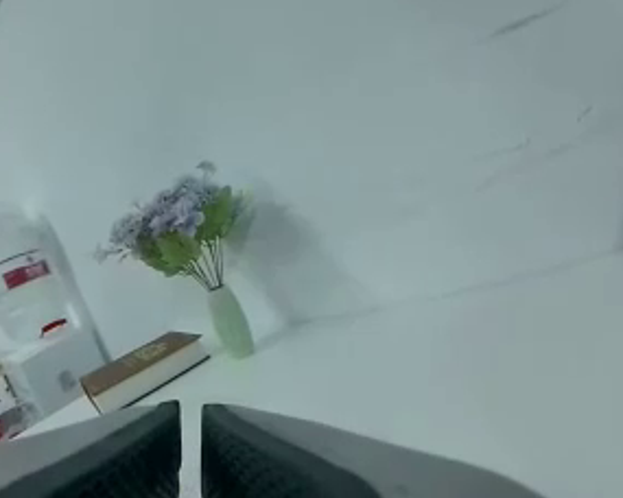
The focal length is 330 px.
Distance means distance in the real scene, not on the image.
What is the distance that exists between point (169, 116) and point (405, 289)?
0.562m

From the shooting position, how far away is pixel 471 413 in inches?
11.05

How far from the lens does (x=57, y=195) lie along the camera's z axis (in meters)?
0.884

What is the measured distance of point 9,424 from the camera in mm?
1090

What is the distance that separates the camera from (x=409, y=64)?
45.6 cm

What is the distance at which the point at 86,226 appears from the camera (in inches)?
33.60

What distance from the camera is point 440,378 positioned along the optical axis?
13.62 inches

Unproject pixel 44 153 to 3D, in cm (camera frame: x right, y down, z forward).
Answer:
(-89.1, -34.1, 85.6)

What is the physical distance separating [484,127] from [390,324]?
302 mm

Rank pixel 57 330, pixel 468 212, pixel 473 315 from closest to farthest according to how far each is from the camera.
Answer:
1. pixel 473 315
2. pixel 468 212
3. pixel 57 330

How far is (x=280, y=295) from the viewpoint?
643 mm

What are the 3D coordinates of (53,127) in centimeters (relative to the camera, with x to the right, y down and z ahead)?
(-79.5, -40.5, 79.5)

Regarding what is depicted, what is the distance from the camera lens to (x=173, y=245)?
1.542ft

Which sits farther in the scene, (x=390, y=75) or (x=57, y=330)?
(x=57, y=330)

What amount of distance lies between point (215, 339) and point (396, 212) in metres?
0.413

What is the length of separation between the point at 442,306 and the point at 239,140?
43.1cm

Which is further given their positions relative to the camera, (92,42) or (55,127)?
(55,127)

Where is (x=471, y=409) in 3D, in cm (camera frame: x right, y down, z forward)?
(14.7, 13.7, 28.6)

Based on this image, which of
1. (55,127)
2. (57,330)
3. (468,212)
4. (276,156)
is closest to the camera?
(468,212)

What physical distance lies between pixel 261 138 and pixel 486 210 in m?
0.370

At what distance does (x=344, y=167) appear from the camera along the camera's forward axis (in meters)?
0.533

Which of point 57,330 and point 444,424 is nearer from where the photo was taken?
point 444,424

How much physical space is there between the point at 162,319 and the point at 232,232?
1.239 ft
